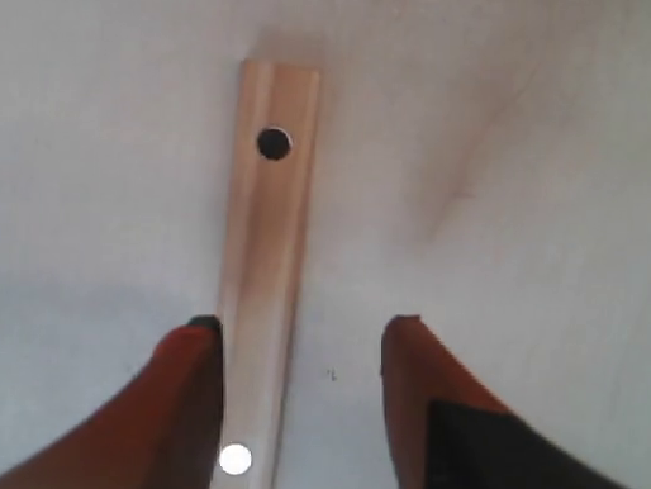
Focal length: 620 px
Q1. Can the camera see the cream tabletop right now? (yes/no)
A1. yes

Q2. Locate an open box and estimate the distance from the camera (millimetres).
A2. No open box in view, so I can't say.

